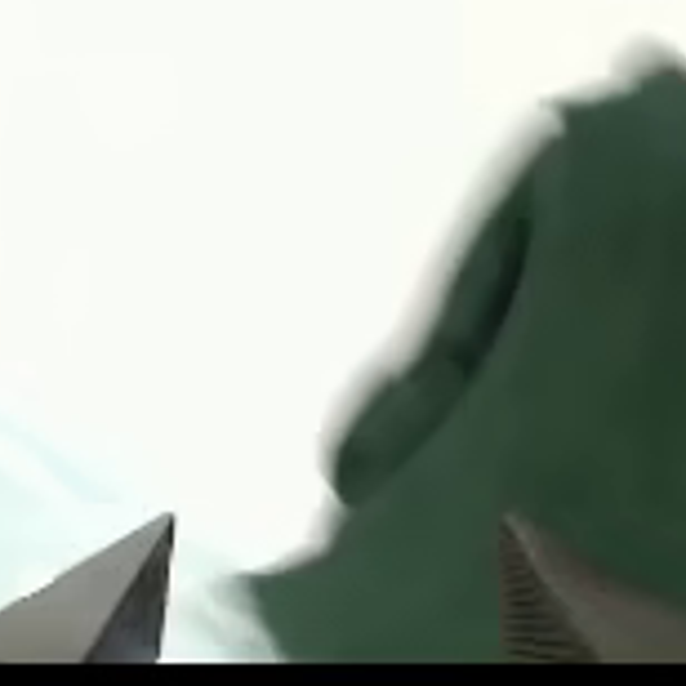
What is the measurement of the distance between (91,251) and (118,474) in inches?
3.24

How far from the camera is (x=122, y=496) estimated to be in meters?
0.368

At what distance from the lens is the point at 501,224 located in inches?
10.92

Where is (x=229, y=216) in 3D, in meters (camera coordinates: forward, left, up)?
(0.335, 0.037, 0.042)

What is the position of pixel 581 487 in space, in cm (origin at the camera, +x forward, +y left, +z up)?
(26.7, -6.2, -3.8)

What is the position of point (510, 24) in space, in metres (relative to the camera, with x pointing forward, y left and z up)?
(0.274, -0.045, 0.085)

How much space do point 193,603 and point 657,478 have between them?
16.8 cm

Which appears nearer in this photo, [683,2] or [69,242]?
[683,2]

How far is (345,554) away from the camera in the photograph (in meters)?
0.308

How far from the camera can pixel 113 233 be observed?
36.8cm

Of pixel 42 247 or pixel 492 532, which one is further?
pixel 42 247

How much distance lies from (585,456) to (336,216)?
0.104 m

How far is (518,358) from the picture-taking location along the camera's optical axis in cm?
27.2

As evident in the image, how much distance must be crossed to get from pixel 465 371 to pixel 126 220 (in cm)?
14.6

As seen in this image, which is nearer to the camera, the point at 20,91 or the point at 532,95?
the point at 532,95

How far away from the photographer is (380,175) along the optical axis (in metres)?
0.300

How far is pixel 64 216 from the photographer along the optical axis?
1.258 ft

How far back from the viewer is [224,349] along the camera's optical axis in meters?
0.338

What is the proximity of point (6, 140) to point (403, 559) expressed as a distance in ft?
0.763

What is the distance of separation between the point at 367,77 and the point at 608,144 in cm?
7.8

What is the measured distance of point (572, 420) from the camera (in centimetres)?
26.6
